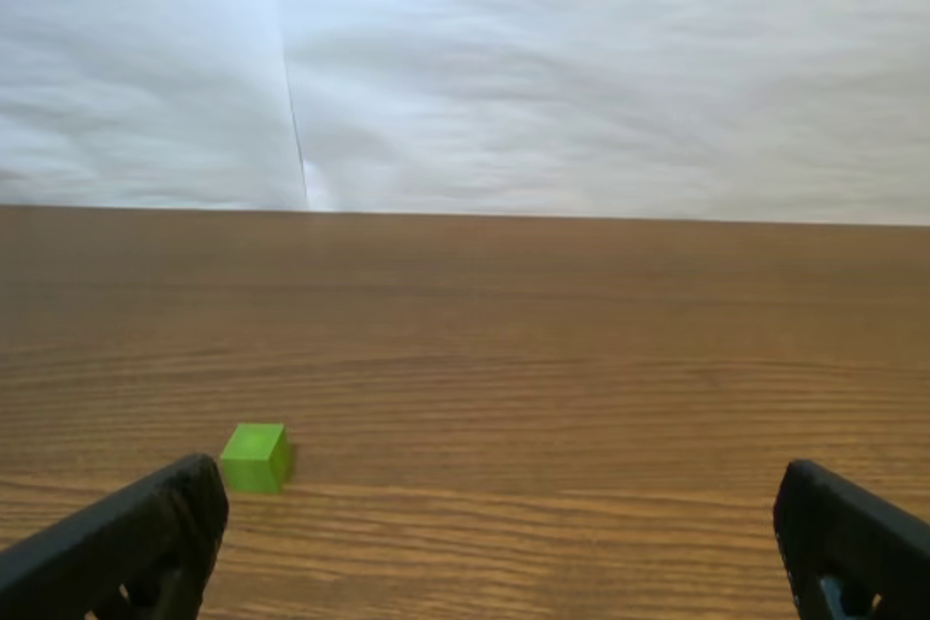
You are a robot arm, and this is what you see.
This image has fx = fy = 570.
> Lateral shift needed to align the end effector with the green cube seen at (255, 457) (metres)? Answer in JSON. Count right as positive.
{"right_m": -0.13}
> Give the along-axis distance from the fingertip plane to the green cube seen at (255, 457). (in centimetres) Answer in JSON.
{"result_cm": 15}
